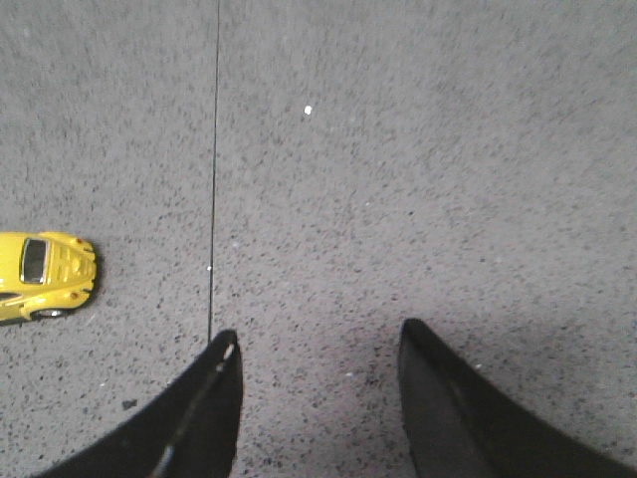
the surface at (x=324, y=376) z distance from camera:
251 millimetres.
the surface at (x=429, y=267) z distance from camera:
275 millimetres.
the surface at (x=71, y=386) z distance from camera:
257 millimetres.
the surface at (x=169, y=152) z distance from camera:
324 millimetres.
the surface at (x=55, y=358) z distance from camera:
265 millimetres.
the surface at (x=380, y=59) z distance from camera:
353 millimetres.
